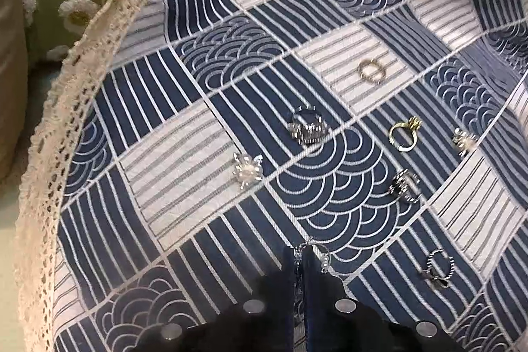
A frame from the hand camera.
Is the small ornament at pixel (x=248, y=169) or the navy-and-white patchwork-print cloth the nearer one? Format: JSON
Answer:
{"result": "small ornament"}
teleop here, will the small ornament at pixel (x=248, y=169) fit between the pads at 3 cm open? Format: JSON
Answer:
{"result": true}
